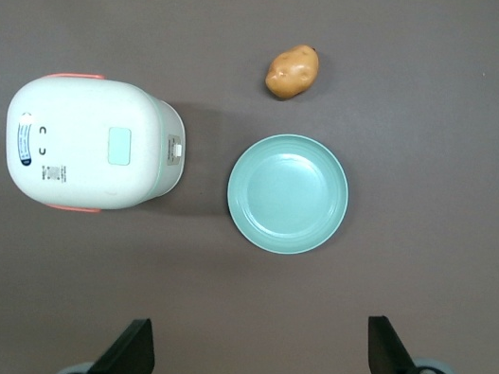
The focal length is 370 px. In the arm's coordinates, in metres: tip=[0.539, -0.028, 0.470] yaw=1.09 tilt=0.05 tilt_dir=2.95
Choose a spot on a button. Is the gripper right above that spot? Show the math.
Button: pixel (119, 136)
Where the gripper would land: (287, 197)
Gap right in the image ≈ -0.195 m
Gap up in the image ≈ 0.097 m
Image right, in the arm's axes = (cos(yaw), sin(yaw)) = (cos(1.09), sin(1.09)) = (0.462, 0.887)
Image up, in the arm's axes = (-sin(yaw), cos(yaw)) = (-0.887, 0.462)
Move = gap right · image right + gap up · image up = -0.195 · (0.462, 0.887) + 0.097 · (-0.887, 0.462) = (-0.176, -0.128) m
Goal = tip + move = (0.539, -0.028) + (-0.176, -0.128) = (0.363, -0.156) m
Distance to move = √((-0.176)² + (-0.128)²) = 0.218 m
Lined up (within 0.02 m)? 0.218 ≥ 0.02, so no
